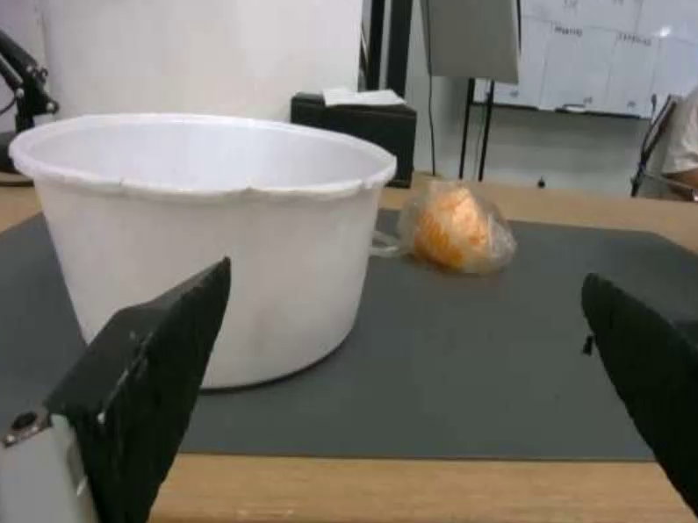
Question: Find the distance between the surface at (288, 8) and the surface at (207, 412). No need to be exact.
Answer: 65 centimeters

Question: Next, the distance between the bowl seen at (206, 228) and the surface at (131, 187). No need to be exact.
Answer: 3 centimeters

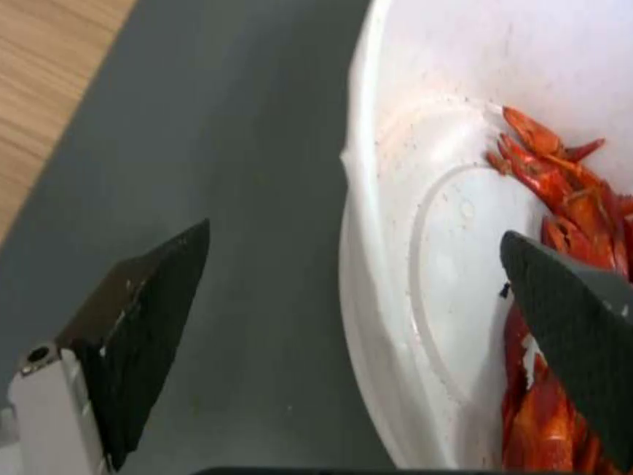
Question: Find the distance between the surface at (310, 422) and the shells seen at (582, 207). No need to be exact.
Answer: 17 centimeters

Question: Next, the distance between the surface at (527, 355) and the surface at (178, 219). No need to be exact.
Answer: 18 centimeters

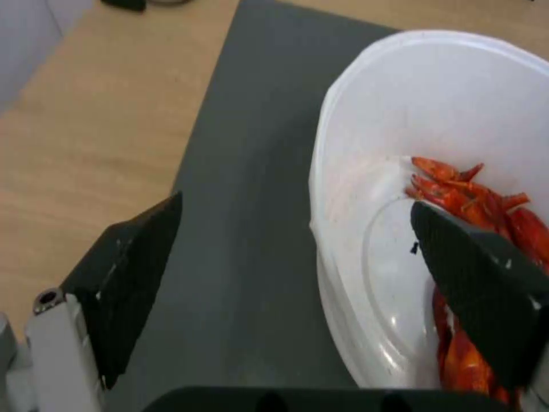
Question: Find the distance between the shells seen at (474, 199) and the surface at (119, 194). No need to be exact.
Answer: 31 centimeters

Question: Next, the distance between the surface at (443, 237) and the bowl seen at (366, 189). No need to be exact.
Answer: 15 centimeters

